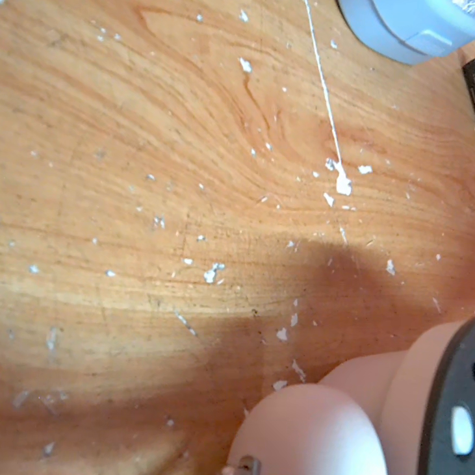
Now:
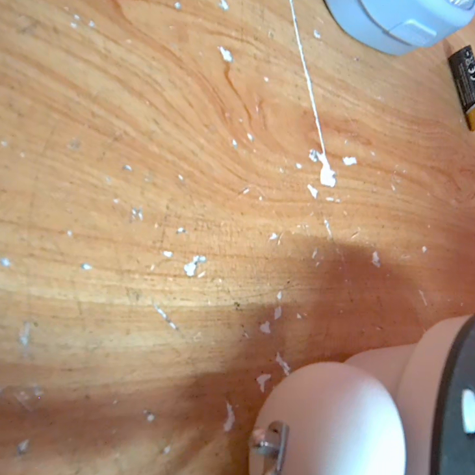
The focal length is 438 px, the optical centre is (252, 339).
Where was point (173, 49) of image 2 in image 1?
[194, 60]
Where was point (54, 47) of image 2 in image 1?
[81, 59]
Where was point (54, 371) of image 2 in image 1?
[78, 375]
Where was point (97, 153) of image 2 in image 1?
[121, 163]
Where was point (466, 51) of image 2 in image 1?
out of view
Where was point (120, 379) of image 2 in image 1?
[141, 384]
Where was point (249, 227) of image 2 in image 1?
[267, 234]
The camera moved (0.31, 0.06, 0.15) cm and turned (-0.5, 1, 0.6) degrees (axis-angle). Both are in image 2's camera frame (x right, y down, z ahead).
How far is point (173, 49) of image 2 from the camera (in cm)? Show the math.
In image 1: (194, 60)
Lens distortion: small, but non-square pixels can throw off triangulation
Depth ≈ 13.6 cm
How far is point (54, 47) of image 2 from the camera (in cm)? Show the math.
In image 1: (81, 59)
Lens distortion: small, but non-square pixels can throw off triangulation
Depth ≈ 11.0 cm
